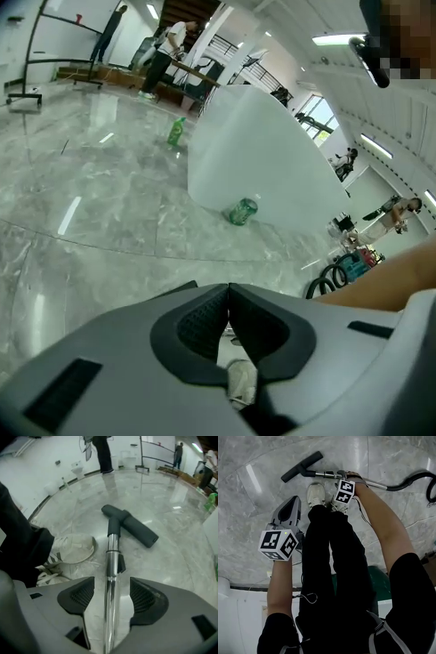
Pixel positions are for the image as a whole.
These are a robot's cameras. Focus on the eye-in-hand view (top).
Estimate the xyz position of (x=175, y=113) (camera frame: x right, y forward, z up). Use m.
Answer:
(-0.709, 1.837, 1.689)

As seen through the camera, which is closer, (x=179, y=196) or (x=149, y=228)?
(x=149, y=228)

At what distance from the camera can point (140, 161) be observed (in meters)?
0.698

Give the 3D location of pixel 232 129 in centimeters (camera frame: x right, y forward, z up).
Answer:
(5.3, 47.7, 35.2)

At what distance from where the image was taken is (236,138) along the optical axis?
492 millimetres

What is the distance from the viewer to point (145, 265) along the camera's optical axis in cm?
39.9

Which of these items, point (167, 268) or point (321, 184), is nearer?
point (167, 268)

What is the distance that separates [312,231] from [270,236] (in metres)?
0.779

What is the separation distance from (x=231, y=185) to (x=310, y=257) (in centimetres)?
95.9

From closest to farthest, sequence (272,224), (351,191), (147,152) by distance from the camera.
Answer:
(147,152) → (272,224) → (351,191)

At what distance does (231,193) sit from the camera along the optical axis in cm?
68.9

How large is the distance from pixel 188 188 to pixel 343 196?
1.245 metres

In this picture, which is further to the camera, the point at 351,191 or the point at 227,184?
the point at 351,191

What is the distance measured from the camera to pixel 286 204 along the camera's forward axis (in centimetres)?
81.3

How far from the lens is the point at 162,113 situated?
4.999ft

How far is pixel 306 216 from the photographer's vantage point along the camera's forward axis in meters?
0.989

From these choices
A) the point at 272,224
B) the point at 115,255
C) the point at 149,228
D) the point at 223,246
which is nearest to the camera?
the point at 115,255

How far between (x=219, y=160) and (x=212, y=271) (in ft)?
1.527

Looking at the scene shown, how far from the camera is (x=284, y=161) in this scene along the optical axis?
575 millimetres

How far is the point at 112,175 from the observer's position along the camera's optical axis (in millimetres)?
538

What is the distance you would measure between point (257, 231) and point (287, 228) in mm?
428

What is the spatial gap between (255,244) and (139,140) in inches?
41.33

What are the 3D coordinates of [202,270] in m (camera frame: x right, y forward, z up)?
(-0.060, 0.490, -0.197)
